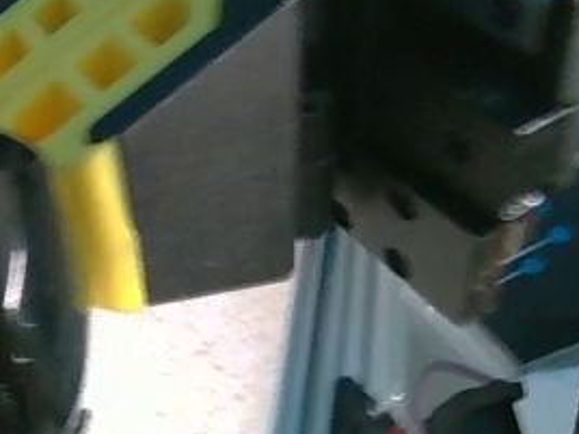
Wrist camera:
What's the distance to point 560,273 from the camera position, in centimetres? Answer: 85.0 cm.
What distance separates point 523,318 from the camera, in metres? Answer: 0.892 m.
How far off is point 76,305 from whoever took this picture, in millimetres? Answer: 107 mm.
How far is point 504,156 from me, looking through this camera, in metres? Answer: 0.134 m.
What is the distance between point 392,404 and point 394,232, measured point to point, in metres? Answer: 0.556 m.
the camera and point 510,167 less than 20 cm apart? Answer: Yes.
